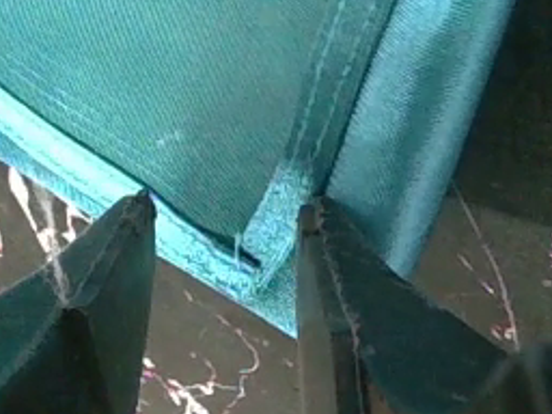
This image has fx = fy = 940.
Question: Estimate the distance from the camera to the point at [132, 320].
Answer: 142 mm

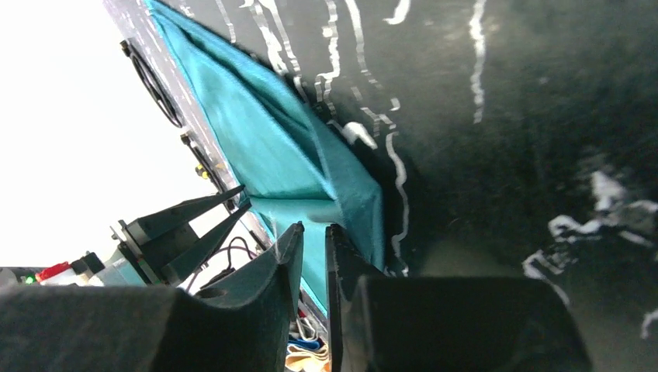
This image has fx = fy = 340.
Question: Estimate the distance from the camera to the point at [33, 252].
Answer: 685 mm

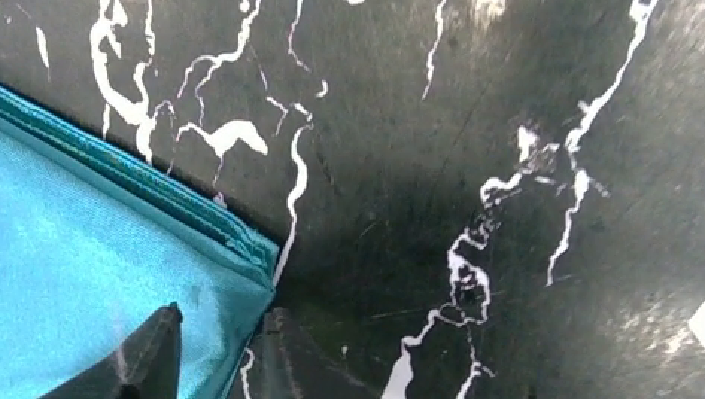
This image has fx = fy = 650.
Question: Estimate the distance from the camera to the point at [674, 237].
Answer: 138 mm

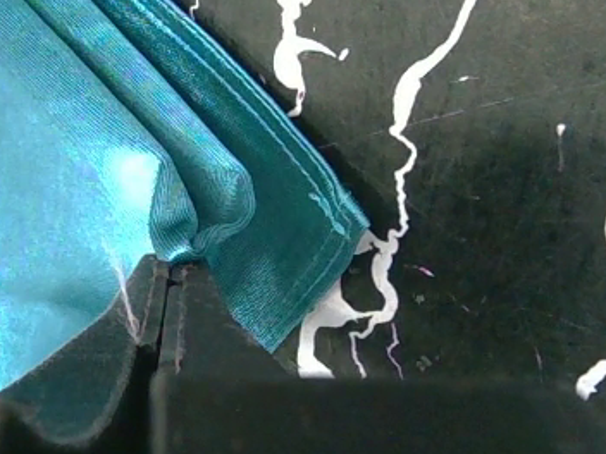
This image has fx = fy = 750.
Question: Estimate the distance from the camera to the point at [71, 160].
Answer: 180 mm

